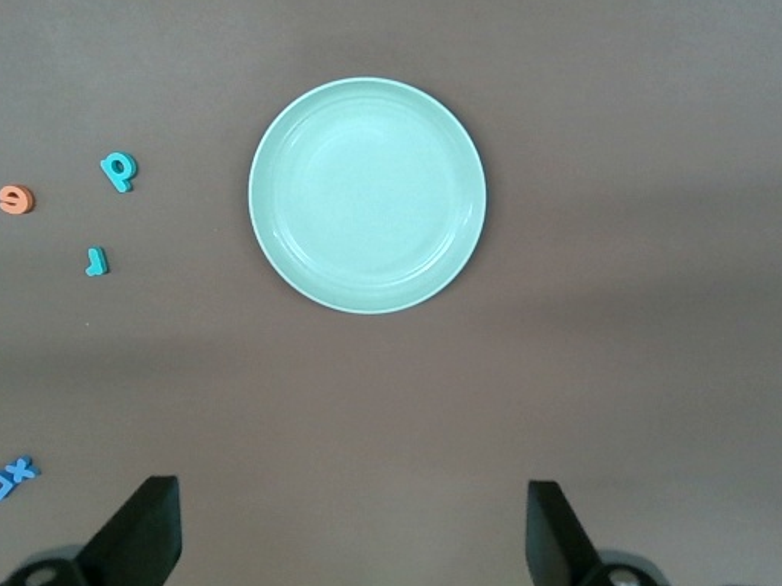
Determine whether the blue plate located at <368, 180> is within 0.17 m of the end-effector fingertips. No
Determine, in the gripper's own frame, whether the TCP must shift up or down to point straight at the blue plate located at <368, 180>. Up
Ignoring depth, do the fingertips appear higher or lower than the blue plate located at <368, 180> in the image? Lower
